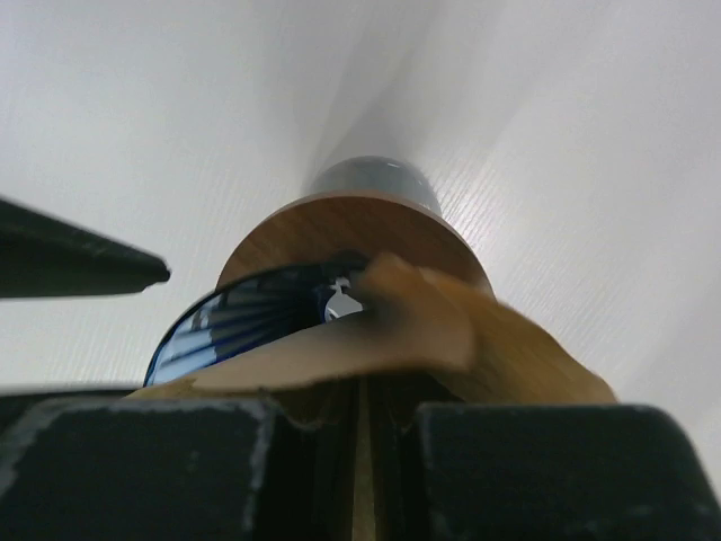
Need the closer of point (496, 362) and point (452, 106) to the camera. Point (496, 362)
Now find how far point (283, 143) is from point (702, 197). Approx. 10.3in
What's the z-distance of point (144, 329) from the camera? Approx. 12.4in
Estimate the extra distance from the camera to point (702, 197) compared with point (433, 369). Approx. 7.0in
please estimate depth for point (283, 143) Approx. 10.4in
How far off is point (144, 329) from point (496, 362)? Approx. 11.4in
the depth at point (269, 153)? Approx. 10.5in
